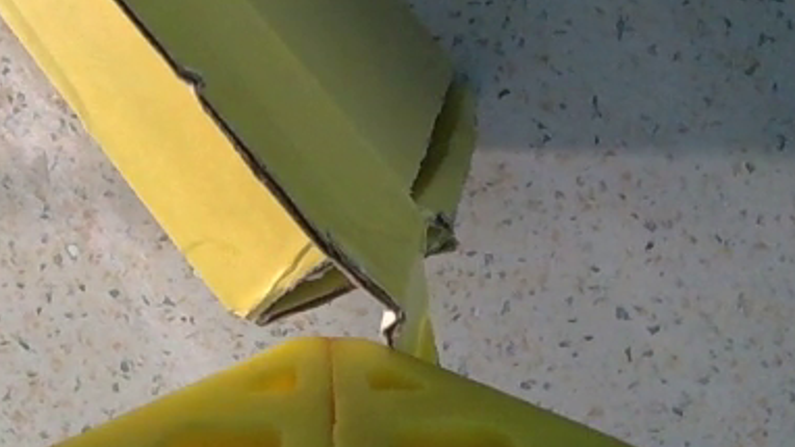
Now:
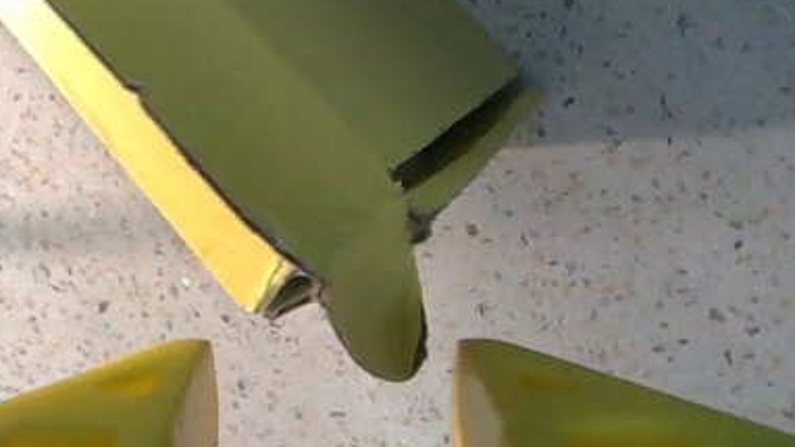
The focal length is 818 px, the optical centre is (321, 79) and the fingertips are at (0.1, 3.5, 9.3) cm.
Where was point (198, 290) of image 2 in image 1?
[86, 260]
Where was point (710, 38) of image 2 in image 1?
[645, 43]
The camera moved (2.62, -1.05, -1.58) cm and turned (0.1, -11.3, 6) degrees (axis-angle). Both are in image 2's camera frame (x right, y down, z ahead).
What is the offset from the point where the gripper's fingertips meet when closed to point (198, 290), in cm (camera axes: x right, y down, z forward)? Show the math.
Match in image 1: (86, 260)
Lens distortion: small
Without the rotation = (86, 260) rotated by (-0.1, 11.3, -6) degrees = (272, 270)
Disparity in x = 272 - 198 = 74 px
Pixels from centre = 272 - 321 = -49 px
Depth = (focal length * move right - pixels from centre * move ahead) / disparity = (818 * 2.62 - (-49) * (-1.58)) / 74 = (2143.16 - 77.42) / 74 = 2065.74 / 74 = 27.9 cm
Right of the camera = (x - centre x) * depth / focal length = (198 - 321) * 27.9 / 818 = -4.2 cm
Down from the camera = (y - centre y) * depth / focal length = (290 - 79) * 27.9 / 818 = 7.2 cm
Offset = (right, down, depth) - fingertips = (-4.2, 7.2, 27.9) - (0.1, 3.5, 9.3) = (-4.3, 3.7, 18.6) cm
Between the fingers? no
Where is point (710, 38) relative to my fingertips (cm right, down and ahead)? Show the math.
Match in image 1: (645, 43)
Lens distortion: small
Without the rotation = (645, 43) rotated by (-0.1, 11.3, -6) degrees = (844, -6)
Disparity in x = 844 - 710 = 134 px
Pixels from centre = 844 - 321 = 523 px
Depth = (focal length * move right - pixels from centre * move ahead) / disparity = (818 * 2.62 - 523 * (-1.58)) / 134 = (2143.16 - (-826.34)) / 134 = 2969.5 / 134 = 22.2 cm
Right of the camera = (x - centre x) * depth / focal length = (710 - 321) * 22.2 / 818 = 10.6 cm
Down from the camera = (y - centre y) * depth / focal length = (38 - 79) * 22.2 / 818 = -1.1 cm
Offset = (right, down, depth) - fingertips = (10.6, -1.1, 22.2) - (0.1, 3.5, 9.3) = (10.5, -4.6, 12.9) cm
Between the fingers? no
